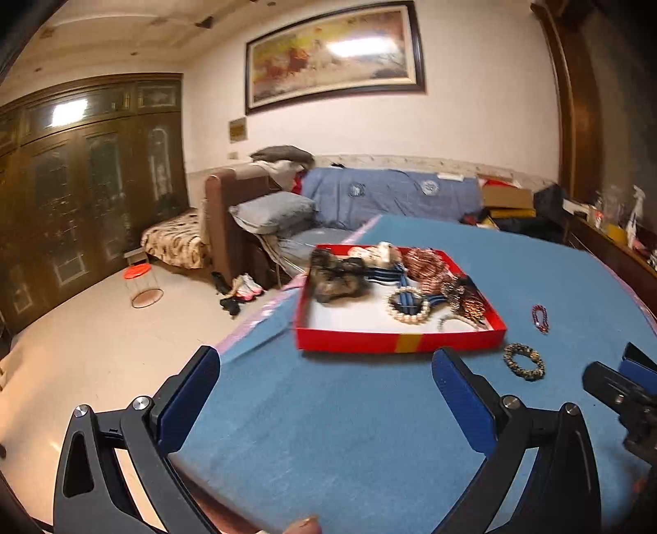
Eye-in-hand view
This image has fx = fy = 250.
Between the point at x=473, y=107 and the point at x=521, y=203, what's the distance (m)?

0.918 m.

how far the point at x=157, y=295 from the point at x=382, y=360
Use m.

2.368 m.

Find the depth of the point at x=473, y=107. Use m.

1.402 m.

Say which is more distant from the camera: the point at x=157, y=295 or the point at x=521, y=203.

The point at x=157, y=295.

